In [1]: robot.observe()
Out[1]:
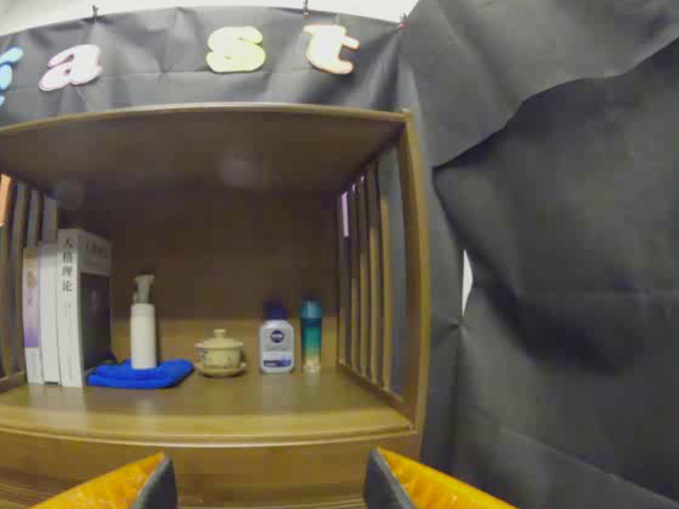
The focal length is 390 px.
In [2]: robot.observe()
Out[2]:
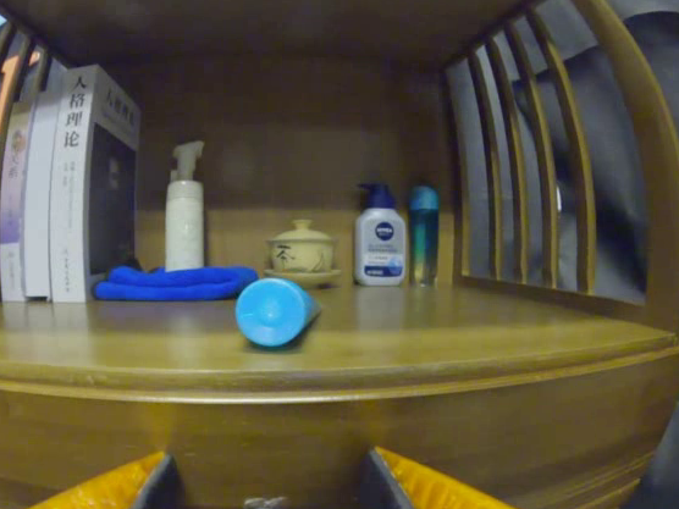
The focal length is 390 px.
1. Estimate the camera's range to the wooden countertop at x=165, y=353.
15.1 centimetres
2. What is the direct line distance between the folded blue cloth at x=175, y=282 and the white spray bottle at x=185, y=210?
13.4 centimetres
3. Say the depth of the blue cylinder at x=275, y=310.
16.5 centimetres
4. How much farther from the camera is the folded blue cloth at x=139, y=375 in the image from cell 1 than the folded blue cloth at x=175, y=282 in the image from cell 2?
17.4 centimetres
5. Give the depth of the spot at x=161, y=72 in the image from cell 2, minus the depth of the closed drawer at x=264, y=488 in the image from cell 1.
13.3 centimetres
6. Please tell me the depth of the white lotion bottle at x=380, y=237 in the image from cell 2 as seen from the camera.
47.2 centimetres
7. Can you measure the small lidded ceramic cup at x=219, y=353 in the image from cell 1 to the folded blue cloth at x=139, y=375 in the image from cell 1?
13.9 centimetres
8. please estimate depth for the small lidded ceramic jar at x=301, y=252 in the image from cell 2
41.7 centimetres
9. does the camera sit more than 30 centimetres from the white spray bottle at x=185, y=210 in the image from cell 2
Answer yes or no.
Yes
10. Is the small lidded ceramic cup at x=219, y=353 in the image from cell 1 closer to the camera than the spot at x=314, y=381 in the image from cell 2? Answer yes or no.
No
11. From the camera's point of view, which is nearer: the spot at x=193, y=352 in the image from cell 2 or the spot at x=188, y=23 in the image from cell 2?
The spot at x=193, y=352 in the image from cell 2
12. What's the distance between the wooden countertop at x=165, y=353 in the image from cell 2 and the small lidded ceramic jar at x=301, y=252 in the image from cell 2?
27.3 centimetres
